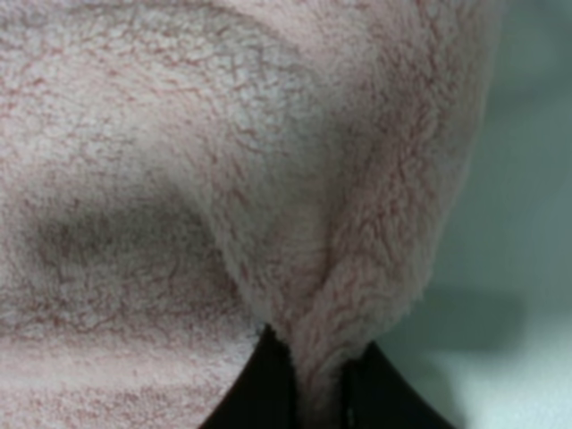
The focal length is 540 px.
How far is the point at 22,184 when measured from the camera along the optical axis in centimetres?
11.0

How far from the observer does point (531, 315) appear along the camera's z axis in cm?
10.5

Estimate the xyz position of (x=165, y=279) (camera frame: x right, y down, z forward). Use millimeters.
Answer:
(-25, 14, 114)

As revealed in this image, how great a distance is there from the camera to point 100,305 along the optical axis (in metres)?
0.116

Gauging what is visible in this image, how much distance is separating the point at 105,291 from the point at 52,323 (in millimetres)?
14

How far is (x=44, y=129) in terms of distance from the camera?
0.106 m

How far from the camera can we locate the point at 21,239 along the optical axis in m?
0.114

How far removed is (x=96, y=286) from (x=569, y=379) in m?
0.097

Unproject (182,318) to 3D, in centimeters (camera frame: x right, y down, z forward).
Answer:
(-2.2, 2.3, 11.5)

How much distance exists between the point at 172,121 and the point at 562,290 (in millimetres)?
80

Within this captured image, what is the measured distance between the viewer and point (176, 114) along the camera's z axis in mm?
106

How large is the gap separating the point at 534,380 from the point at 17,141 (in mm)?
112

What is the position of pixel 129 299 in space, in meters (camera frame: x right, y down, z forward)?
(-0.033, 0.019, 0.115)

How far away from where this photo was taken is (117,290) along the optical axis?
0.115 metres

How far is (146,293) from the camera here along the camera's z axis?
0.376 ft

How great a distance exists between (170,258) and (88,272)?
18 millimetres

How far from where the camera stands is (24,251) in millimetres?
115
